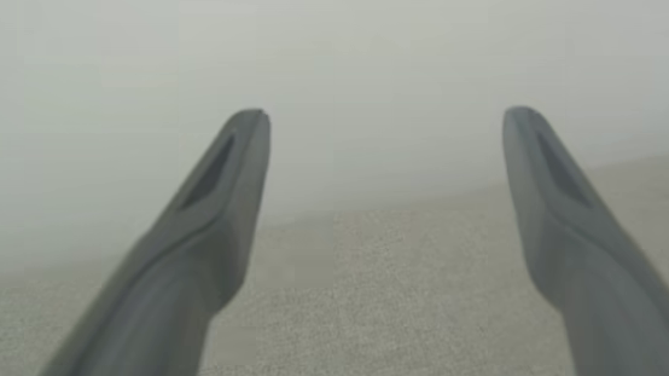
[request] Okay, the spot at pixel <348, 15> versus the spot at pixel <227, 174>: which one's closer to the camera?
[reply] the spot at pixel <227, 174>
[request] Okay, the spot at pixel <96, 138> versus the spot at pixel <303, 362>: which one's closer to the camera?
[reply] the spot at pixel <303, 362>
[request] Okay, the spot at pixel <117, 238> versus the spot at pixel <343, 1>: which one's closer to the camera?
[reply] the spot at pixel <343, 1>
[request] Find the distance between the spot at pixel <268, 375> and the camera. No need to be exact.
[reply] roughly 323mm
[request] Please give distance of the spot at pixel <268, 375> from the spot at pixel <227, 174>. No need to be exact.
[reply] roughly 251mm
